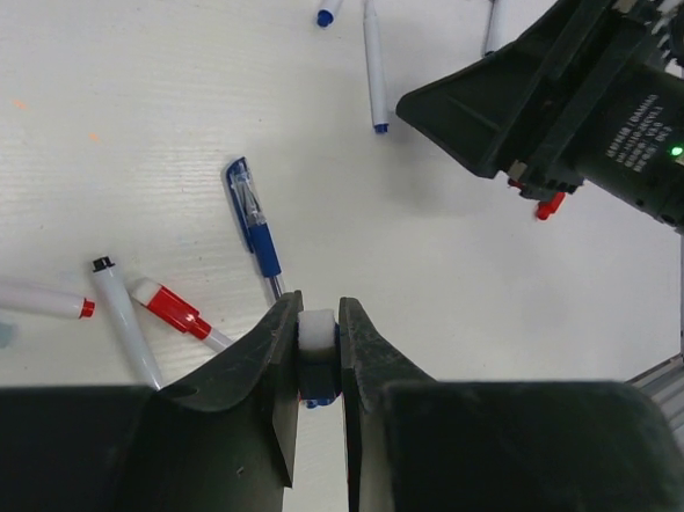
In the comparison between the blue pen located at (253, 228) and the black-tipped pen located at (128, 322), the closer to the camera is the black-tipped pen.
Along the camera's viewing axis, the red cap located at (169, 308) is 21.3 centimeters out.
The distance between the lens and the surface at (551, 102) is 21.3 centimeters.
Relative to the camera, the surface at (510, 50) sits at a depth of 22.0 centimeters.
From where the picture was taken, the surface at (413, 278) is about 31.8 centimeters away.
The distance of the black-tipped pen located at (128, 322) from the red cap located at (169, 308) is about 1.9 centimeters.
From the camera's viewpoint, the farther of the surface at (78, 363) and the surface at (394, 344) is the surface at (394, 344).
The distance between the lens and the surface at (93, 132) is 20.2 centimeters.
